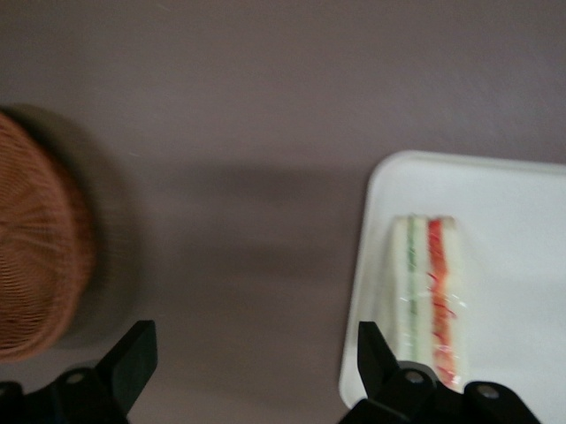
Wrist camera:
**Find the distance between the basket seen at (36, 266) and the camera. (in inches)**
15.5 in.

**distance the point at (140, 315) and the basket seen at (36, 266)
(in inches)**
5.2 in.

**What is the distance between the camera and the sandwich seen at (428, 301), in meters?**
0.258 m.

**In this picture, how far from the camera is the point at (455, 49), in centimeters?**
27.1 cm.

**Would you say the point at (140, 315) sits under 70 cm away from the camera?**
Yes.

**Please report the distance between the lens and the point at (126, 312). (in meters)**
0.395 m.

